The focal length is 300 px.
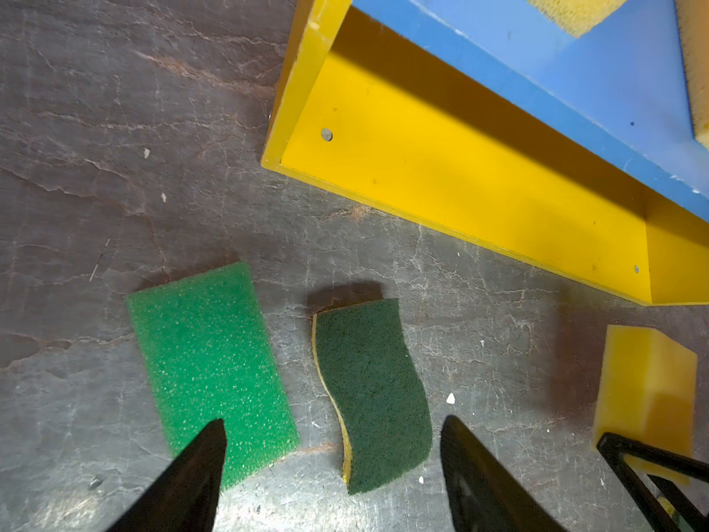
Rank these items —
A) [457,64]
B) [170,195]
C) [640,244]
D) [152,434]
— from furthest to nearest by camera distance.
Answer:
1. [640,244]
2. [170,195]
3. [152,434]
4. [457,64]

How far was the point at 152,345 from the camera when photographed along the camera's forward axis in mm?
157

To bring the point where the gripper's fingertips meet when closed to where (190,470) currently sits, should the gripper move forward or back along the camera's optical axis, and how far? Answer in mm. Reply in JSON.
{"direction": "back", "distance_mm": 24}

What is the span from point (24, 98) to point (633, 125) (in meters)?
0.33

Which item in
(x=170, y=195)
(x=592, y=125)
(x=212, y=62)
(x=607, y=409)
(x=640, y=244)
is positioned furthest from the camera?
(x=640, y=244)

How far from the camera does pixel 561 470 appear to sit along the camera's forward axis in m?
0.31

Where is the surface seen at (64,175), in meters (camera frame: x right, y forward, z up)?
(-0.172, 0.164, 0.050)

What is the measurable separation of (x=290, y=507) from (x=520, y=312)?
26.5cm

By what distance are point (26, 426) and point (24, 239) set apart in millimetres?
93

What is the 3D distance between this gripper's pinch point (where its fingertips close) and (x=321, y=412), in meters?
0.13

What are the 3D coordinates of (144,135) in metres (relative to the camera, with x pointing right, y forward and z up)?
(-0.138, 0.186, 0.080)

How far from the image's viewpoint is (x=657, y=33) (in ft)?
0.62

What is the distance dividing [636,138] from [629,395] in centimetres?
18.7

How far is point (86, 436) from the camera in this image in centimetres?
15.3

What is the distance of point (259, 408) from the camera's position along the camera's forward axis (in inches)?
6.97

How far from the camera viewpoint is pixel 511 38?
0.12 meters

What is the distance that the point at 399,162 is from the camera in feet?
0.85

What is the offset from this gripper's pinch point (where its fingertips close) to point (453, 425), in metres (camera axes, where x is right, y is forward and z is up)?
(0.036, -0.005, 0.006)

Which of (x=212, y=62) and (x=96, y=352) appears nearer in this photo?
(x=96, y=352)

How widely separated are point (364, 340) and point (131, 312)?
5.55 inches

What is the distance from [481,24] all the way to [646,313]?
47.5 cm

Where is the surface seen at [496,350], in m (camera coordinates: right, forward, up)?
(0.133, 0.295, -0.075)

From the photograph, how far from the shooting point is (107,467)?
156mm

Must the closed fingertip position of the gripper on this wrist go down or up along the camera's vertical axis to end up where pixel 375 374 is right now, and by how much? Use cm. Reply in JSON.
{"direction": "down", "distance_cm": 2.0}

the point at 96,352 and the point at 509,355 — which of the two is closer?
the point at 96,352

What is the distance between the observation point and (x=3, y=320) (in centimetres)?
14.4

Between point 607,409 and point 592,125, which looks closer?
point 592,125
